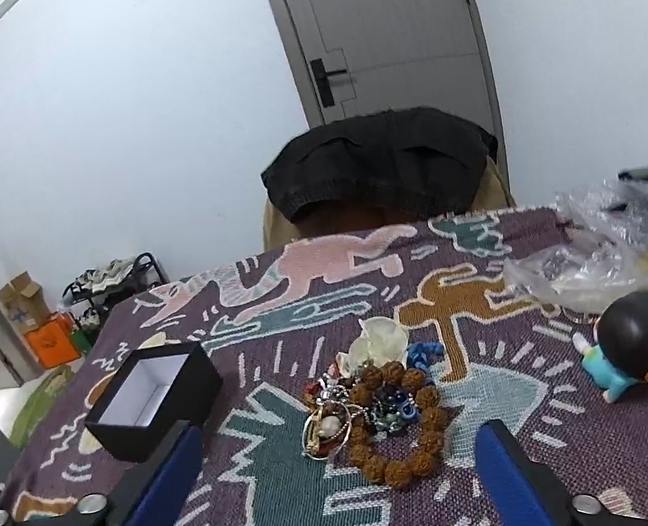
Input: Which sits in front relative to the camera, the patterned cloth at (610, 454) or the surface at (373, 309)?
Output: the patterned cloth at (610, 454)
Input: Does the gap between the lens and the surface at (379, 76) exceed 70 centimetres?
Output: yes
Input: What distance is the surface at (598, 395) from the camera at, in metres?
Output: approximately 0.235 metres
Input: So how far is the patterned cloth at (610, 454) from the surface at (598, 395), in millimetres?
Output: approximately 61 millimetres
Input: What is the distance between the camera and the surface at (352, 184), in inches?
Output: approximately 29.8 inches
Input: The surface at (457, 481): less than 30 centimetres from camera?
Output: yes
